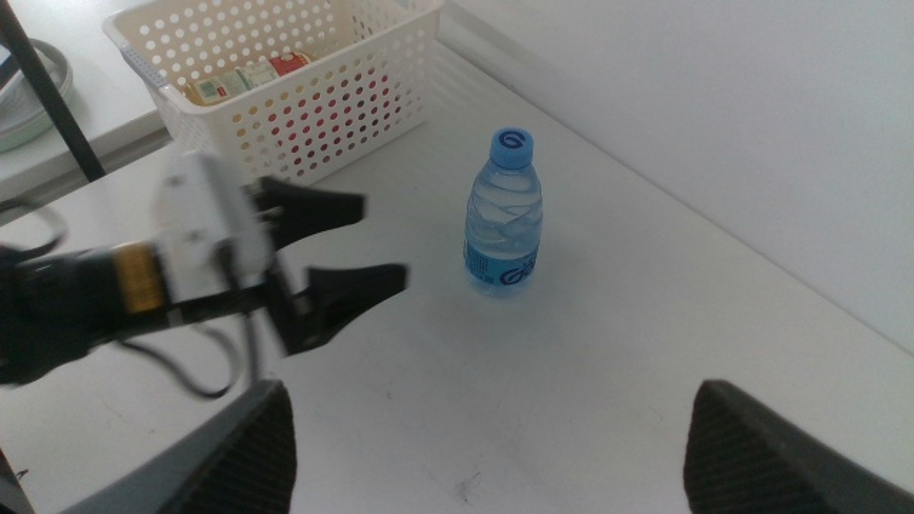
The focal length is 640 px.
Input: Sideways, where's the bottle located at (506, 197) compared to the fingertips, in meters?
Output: right by 0.029 meters
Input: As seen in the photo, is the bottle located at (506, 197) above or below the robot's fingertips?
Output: above
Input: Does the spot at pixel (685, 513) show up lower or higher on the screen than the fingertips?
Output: lower
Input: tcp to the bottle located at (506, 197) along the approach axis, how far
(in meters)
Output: 0.378 meters
